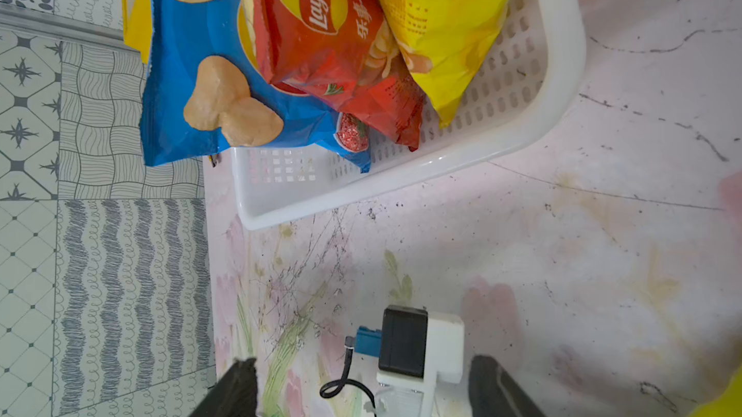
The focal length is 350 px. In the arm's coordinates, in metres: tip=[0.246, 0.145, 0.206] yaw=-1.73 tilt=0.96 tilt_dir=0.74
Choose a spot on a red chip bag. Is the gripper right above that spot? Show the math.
Red chip bag: at (324, 42)
Where the gripper would land: (585, 281)
Error right in the image ≈ -0.056 m
Error up in the image ≈ 0.116 m
Image right, in the arm's axes = (cos(yaw), sin(yaw)) = (cos(-1.73), sin(-1.73)) = (-0.159, -0.987)
Image up, in the arm's axes = (-sin(yaw), cos(yaw)) = (0.987, -0.159)
Move = error right × image right + error up × image up = -0.056 × (-0.159, -0.987) + 0.116 × (0.987, -0.159) = (0.123, 0.037) m
Target = tip + move = (0.246, 0.145) + (0.123, 0.037) = (0.369, 0.182) m
Distance to move = √(0.123² + 0.037²) = 0.128 m
Lined up (within 0.02 m)? 0.128 ≥ 0.02, so no
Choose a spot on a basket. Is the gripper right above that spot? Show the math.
Basket: at (290, 183)
Where the gripper would land: (585, 281)
Error right in the image ≈ -0.285 m
Error up in the image ≈ 0.070 m
Image right, in the arm's axes = (cos(yaw), sin(yaw)) = (cos(-1.73), sin(-1.73)) = (-0.159, -0.987)
Image up, in the arm's axes = (-sin(yaw), cos(yaw)) = (0.987, -0.159)
Move = error right × image right + error up × image up = -0.285 × (-0.159, -0.987) + 0.070 × (0.987, -0.159) = (0.114, 0.270) m
Target = tip + move = (0.246, 0.145) + (0.114, 0.270) = (0.360, 0.415) m
Distance to move = √(0.114² + 0.270²) = 0.293 m
Lined up (within 0.02 m)? 0.293 ≥ 0.02, so no
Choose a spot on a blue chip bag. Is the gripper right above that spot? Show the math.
Blue chip bag: at (197, 29)
Where the gripper would land: (585, 281)
Error right in the image ≈ -0.160 m
Error up in the image ≈ 0.151 m
Image right, in the arm's axes = (cos(yaw), sin(yaw)) = (cos(-1.73), sin(-1.73)) = (-0.159, -0.987)
Image up, in the arm's axes = (-sin(yaw), cos(yaw)) = (0.987, -0.159)
Move = error right × image right + error up × image up = -0.160 × (-0.159, -0.987) + 0.151 × (0.987, -0.159) = (0.174, 0.134) m
Target = tip + move = (0.246, 0.145) + (0.174, 0.134) = (0.420, 0.279) m
Distance to move = √(0.174² + 0.134²) = 0.220 m
Lined up (within 0.02 m)? 0.220 ≥ 0.02, so no
